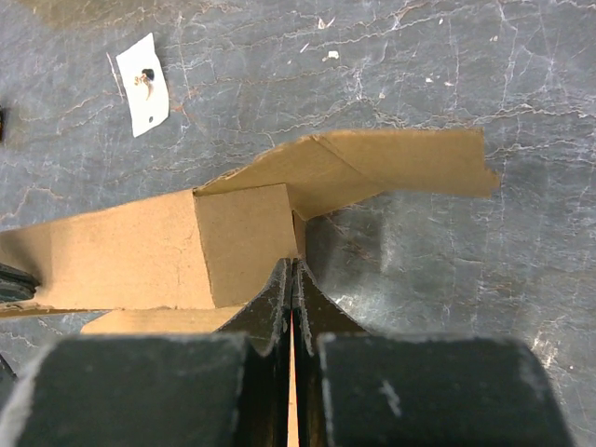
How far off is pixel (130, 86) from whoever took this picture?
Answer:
~31.4 cm
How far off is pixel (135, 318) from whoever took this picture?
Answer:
~27.3 cm
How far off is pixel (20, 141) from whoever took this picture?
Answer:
~42.6 cm
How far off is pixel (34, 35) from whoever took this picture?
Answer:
~44.4 cm
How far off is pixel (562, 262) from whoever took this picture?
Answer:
~15.4 cm
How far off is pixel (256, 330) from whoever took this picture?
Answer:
~8.0 cm
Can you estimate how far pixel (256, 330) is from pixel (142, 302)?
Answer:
~10.4 cm
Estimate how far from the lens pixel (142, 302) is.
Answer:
~16.4 cm
